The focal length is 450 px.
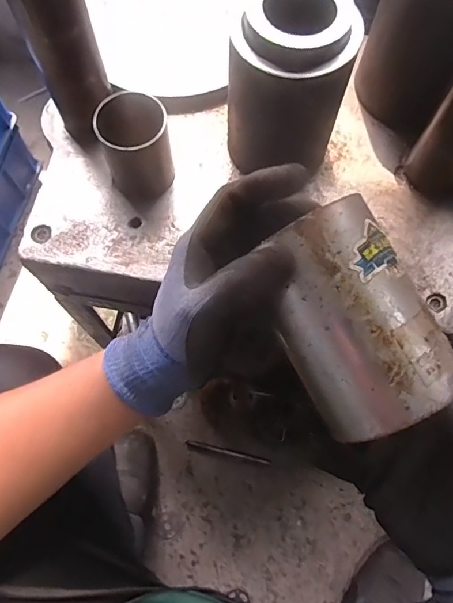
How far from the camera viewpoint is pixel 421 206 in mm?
503

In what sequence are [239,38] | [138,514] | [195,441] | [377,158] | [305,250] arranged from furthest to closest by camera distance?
[195,441]
[138,514]
[377,158]
[239,38]
[305,250]

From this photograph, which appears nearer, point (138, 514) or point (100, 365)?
point (100, 365)

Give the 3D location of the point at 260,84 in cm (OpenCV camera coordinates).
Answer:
(2.9, -18.3, 38.5)

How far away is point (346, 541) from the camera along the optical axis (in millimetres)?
771

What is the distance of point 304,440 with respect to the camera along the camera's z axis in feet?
2.630

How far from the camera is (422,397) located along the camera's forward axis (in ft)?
0.814

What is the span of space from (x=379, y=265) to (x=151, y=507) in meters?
0.678

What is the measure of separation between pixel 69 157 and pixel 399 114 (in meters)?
0.378

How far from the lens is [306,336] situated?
0.267 metres

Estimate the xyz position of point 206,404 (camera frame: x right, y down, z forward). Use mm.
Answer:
(-38, 191, 829)

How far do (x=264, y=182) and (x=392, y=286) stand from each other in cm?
10.0

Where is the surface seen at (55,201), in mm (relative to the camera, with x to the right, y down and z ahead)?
(-191, -112, 505)

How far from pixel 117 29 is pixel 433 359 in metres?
0.549

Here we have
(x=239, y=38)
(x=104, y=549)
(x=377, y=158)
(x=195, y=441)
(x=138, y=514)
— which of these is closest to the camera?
(x=239, y=38)

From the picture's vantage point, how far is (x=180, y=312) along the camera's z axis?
0.875 feet

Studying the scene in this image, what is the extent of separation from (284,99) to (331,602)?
0.774 meters

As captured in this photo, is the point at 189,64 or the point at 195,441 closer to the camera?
the point at 189,64

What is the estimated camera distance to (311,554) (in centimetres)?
77.4

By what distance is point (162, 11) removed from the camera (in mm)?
585

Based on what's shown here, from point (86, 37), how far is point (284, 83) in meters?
0.199

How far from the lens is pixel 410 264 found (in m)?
0.477
